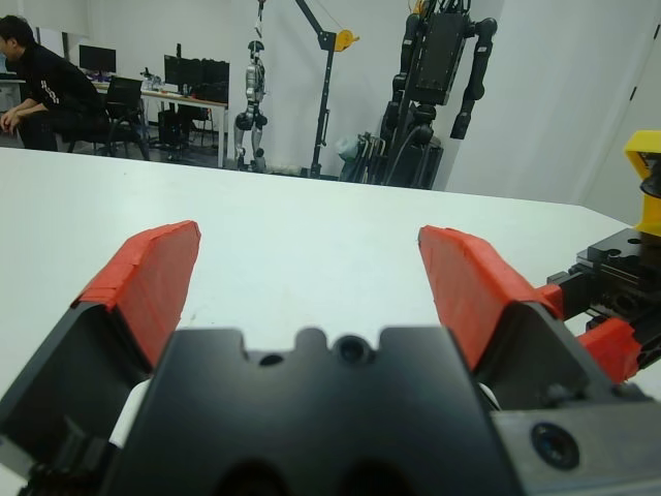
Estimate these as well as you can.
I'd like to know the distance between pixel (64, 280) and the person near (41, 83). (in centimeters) roughly 241.2 centimeters
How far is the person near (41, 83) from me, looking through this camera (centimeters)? roughly 184.7 centimeters
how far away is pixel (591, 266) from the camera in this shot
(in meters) roughly 0.168 meters
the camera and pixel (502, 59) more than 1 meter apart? yes
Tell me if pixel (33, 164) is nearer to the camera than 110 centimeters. yes
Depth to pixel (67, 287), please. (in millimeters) roughly 244 millimeters
